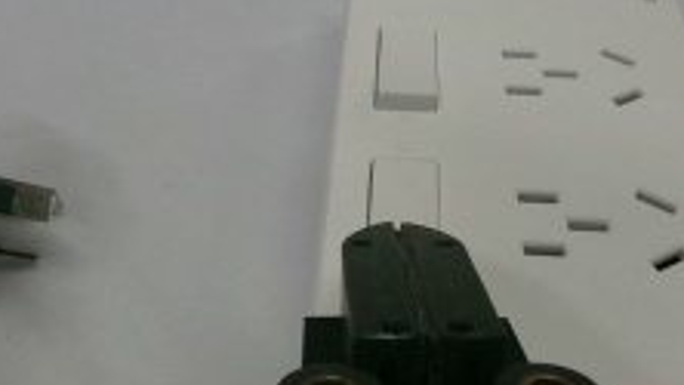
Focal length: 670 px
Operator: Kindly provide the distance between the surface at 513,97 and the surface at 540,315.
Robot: ~5.5 cm
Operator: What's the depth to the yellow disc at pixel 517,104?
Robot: I can't find the yellow disc in this picture.
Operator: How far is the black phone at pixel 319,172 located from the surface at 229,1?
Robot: I don't see a black phone.
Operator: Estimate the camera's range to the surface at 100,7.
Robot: ~21.3 cm
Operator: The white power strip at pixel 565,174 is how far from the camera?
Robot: ~13.6 cm
